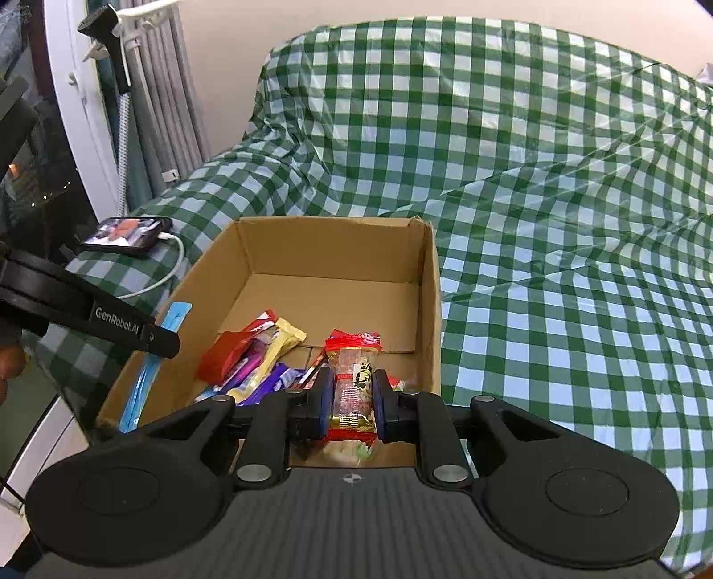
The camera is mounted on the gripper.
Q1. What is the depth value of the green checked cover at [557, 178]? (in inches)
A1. 19.9 inches

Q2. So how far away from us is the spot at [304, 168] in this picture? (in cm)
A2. 65.2 centimetres

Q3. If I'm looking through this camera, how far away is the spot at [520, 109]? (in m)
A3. 0.506 metres

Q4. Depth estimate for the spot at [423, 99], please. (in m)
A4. 0.562 metres

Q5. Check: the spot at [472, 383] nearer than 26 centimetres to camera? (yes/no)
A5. No

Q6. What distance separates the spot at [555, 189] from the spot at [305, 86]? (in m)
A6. 0.547 metres

